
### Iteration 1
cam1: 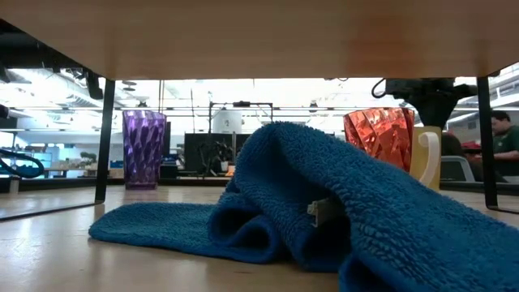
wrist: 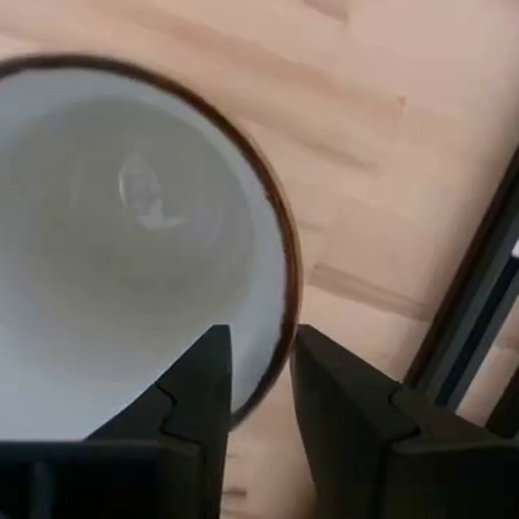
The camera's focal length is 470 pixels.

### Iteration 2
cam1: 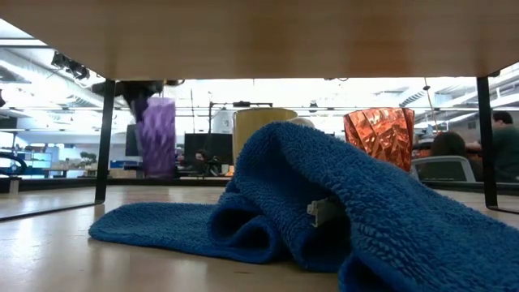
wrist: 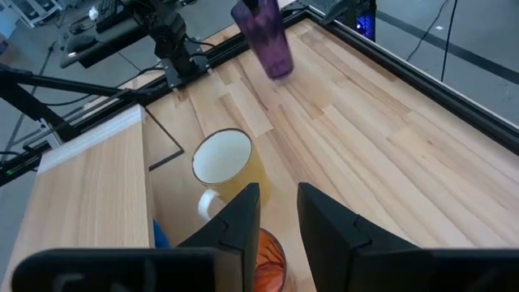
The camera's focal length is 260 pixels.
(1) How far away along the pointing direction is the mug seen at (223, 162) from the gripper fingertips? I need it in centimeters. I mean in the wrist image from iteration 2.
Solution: 24.7 cm
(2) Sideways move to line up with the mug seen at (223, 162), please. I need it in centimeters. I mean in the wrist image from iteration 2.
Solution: left 6.1 cm
